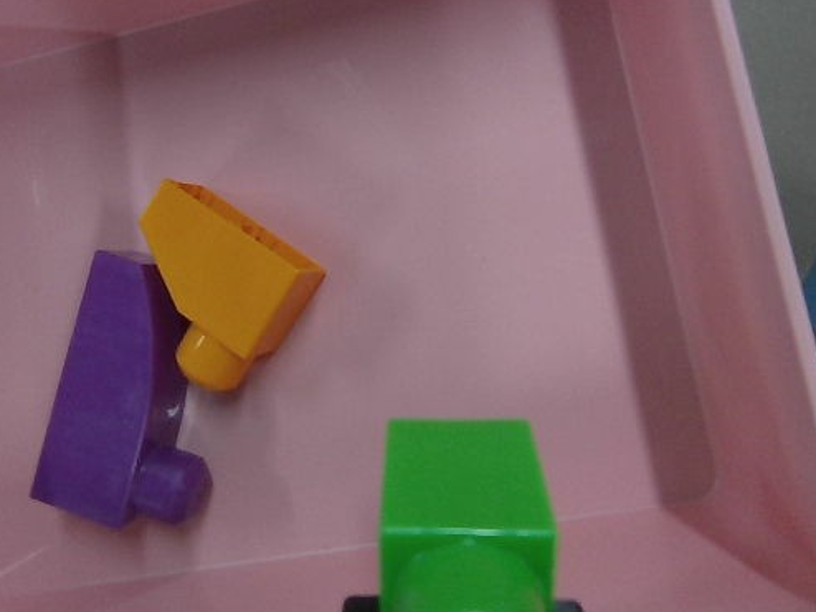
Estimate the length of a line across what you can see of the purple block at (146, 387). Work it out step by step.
Physical size ≈ 8.5 cm
Opposite edges: (110, 526), (170, 297)
Size in pixels = √((170 − 110)² + (526 − 297)²) = 237 px
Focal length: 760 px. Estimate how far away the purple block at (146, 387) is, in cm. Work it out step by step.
Depth = focal length × physical size / size in pixels = 760 × 8.5 / 237 = 27.3 cm
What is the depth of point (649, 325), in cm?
27.6
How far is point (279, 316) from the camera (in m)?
0.276
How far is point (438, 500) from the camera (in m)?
0.129
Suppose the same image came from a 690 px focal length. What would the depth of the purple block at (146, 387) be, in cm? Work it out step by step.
Depth = focal length × physical size / size in pixels = 690 × 8.5 / 237 = 24.7 cm
